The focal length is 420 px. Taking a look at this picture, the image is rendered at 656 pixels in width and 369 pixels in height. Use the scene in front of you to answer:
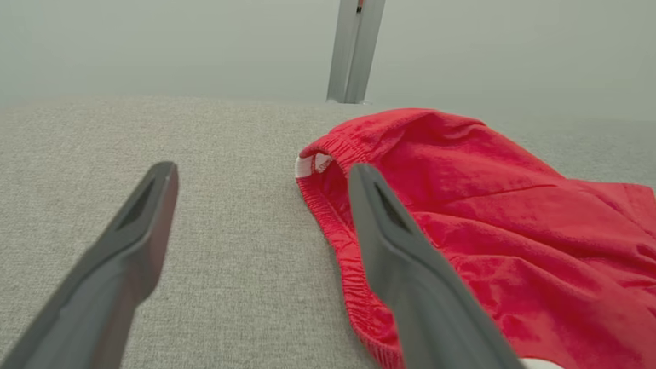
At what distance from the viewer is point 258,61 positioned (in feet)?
2.43

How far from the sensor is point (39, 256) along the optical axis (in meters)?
0.23

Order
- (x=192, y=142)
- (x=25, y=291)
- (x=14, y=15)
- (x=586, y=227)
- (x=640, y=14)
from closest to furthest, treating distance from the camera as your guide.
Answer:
(x=25, y=291) → (x=586, y=227) → (x=192, y=142) → (x=14, y=15) → (x=640, y=14)

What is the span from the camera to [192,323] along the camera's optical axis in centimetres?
21.6

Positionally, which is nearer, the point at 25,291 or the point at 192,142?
the point at 25,291

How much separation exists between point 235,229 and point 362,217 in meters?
0.19

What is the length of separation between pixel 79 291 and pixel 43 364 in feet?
0.04

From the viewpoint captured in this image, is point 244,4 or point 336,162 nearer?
point 336,162

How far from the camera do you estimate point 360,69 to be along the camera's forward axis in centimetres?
79.0

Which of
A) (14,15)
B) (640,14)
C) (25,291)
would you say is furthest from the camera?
(640,14)

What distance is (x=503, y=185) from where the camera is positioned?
0.900 ft

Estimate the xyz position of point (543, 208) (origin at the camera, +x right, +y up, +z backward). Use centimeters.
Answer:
(12.3, -1.3, -26.8)

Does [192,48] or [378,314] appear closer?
[378,314]

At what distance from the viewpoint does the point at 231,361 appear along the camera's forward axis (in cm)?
20.5

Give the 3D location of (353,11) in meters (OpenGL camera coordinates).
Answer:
(0.044, 0.303, -0.726)

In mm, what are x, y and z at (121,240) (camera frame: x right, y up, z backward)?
(-39, -11, -74)

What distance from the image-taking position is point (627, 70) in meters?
0.88

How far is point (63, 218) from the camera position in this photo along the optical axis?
0.26 metres

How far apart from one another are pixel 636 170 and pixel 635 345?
262 millimetres

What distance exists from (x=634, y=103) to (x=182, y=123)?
932mm

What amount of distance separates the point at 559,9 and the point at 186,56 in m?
0.67

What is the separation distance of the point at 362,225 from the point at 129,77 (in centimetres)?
74.4

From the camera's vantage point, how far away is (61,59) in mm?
661
